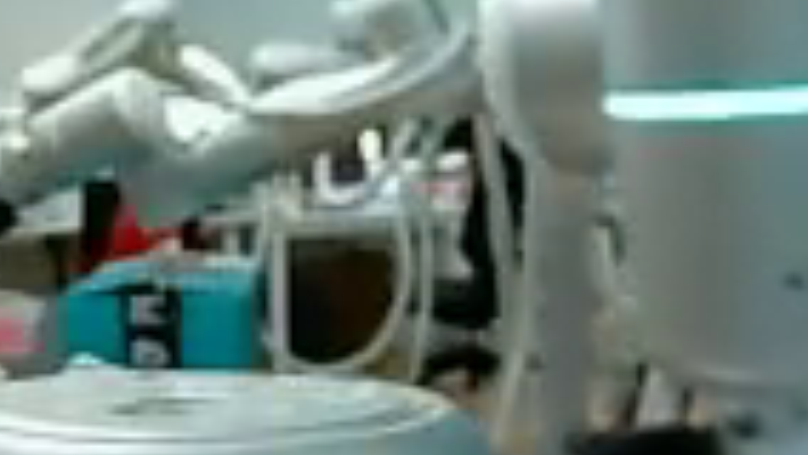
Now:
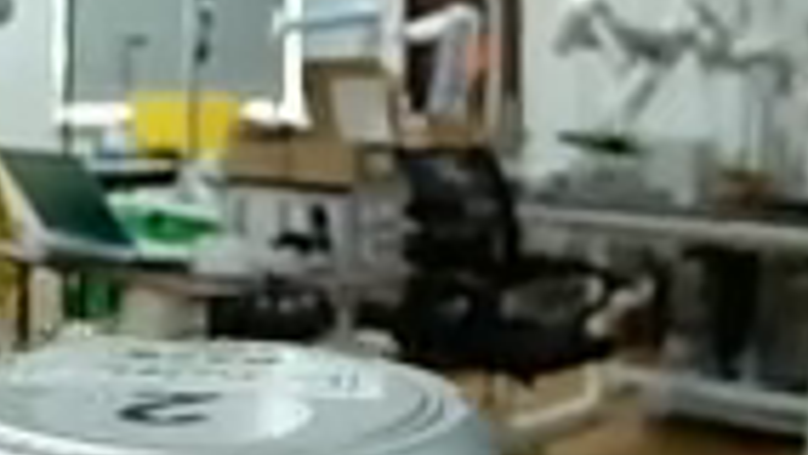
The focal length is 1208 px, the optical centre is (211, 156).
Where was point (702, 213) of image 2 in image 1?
out of view
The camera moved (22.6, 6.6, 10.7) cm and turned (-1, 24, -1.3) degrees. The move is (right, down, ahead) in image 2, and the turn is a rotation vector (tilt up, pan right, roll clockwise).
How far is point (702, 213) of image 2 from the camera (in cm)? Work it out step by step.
Same point in image 1: out of view, so can't triangulate
Estimated depth ~ 305.9 cm
